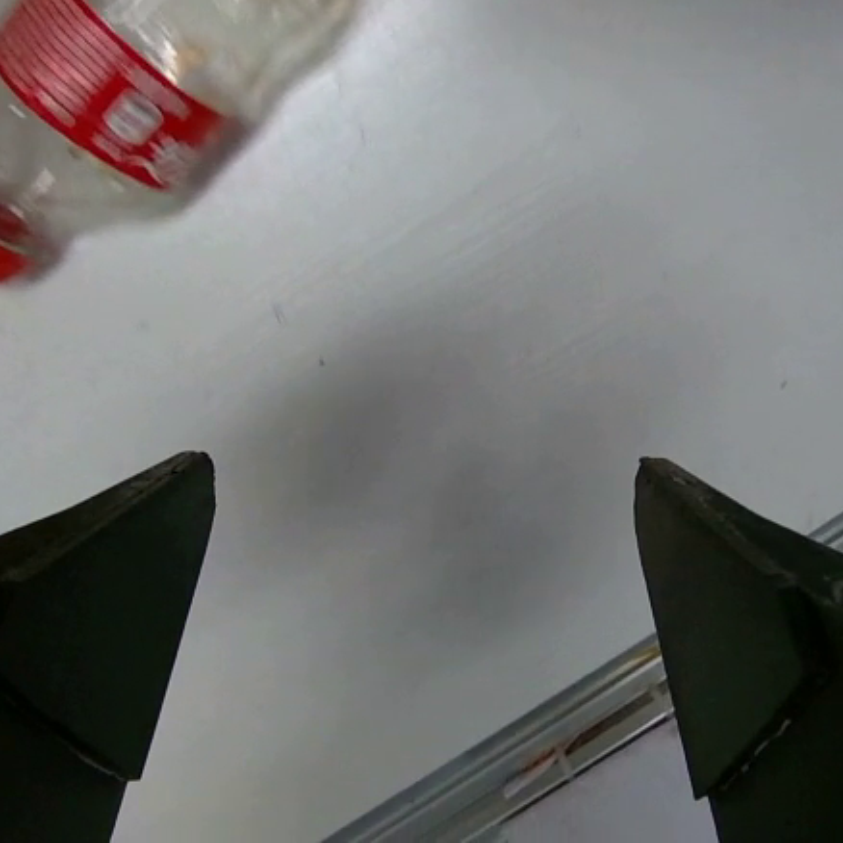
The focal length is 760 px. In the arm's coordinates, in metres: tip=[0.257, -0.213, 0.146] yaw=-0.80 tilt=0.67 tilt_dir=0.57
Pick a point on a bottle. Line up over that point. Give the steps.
Bottle: at (122, 74)
Spot straight below the gripper: (379, 351)
Gap right in the picture ~ -0.068 m
Gap up in the picture ~ 0.086 m
Picture right, in the arm's axes = (cos(yaw), sin(yaw)) = (cos(-0.80), sin(-0.80)) = (0.697, -0.717)
Picture up, in the arm's axes = (-sin(yaw), cos(yaw)) = (0.717, 0.697)
Move = gap right * picture right + gap up * picture up = -0.068 * (0.697, -0.717) + 0.086 * (0.717, 0.697) = (0.014, 0.109) m
New position = tip + move = (0.257, -0.213) + (0.014, 0.109) = (0.271, -0.104) m
Distance to move = sqrt(0.014**2 + 0.109**2) = 0.110 m
Already lined up (within 0.02 m)? 0.110 >= 0.02, so no
